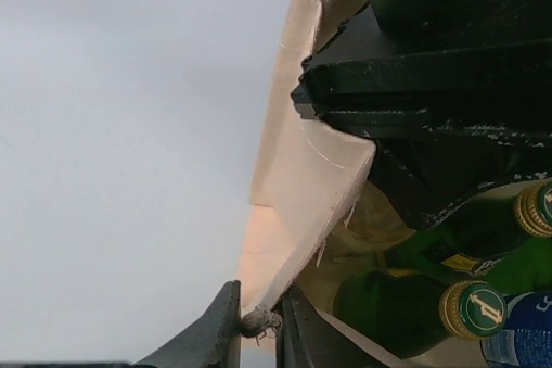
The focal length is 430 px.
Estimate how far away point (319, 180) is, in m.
0.167
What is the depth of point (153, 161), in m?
0.385
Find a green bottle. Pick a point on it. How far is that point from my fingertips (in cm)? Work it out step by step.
Where the fingertips would meet: at (261, 290), depth ~ 14.9 cm
Green bottle: at (408, 311), depth ~ 23.5 cm
Forward = object depth - fingertip depth = 23.5 - 14.9 = 8.6 cm
Right of the fingertips ~ 8.1 cm
Down from the fingertips ~ 2.1 cm
Distance = sqrt(forward**2 + right**2 + down**2) = sqrt(8.6**2 + 8.1**2 + 2.1**2) = 12.0 cm
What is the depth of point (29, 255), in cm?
36.0
